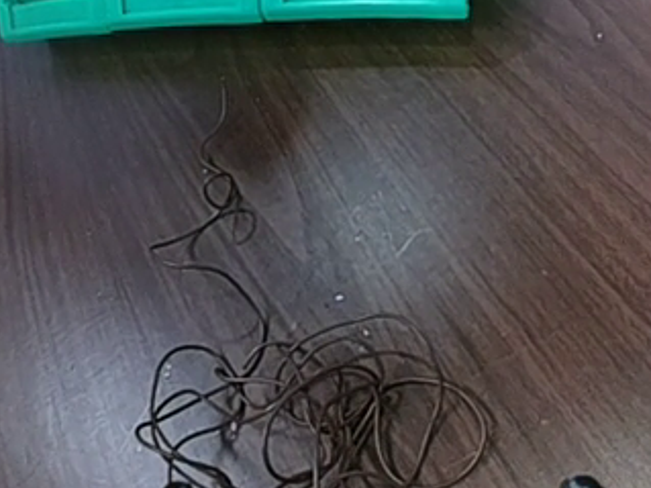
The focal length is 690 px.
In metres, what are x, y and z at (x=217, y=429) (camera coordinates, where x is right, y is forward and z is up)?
(-0.048, 0.297, -0.082)

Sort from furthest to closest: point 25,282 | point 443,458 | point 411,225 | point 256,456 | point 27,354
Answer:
point 25,282 → point 27,354 → point 411,225 → point 256,456 → point 443,458

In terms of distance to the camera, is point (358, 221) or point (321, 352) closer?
point (321, 352)

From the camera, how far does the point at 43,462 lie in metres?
0.324

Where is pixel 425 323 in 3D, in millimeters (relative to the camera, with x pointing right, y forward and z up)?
(42, 295, -34)

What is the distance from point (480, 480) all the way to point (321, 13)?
25.5cm

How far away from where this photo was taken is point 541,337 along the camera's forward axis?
0.273 meters

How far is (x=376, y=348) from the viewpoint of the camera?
297mm

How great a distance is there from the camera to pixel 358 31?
0.393 metres

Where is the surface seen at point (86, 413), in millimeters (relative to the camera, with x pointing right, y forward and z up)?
(-120, 330, -87)

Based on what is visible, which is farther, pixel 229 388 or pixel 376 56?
pixel 376 56

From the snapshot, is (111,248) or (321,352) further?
(111,248)

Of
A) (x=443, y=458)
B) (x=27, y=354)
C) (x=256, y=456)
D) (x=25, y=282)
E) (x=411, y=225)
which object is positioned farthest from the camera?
(x=25, y=282)

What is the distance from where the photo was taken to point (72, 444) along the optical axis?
1.061 feet

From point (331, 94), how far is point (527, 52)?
0.360ft

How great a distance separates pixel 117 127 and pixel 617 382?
1.071 feet

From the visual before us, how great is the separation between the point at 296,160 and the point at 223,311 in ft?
0.292

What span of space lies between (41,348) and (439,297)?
0.711 ft

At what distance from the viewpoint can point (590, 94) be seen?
31.9cm

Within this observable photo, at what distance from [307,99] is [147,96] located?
116mm

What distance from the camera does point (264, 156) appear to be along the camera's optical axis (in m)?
0.370

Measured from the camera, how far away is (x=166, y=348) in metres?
0.333

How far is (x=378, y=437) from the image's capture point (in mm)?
275
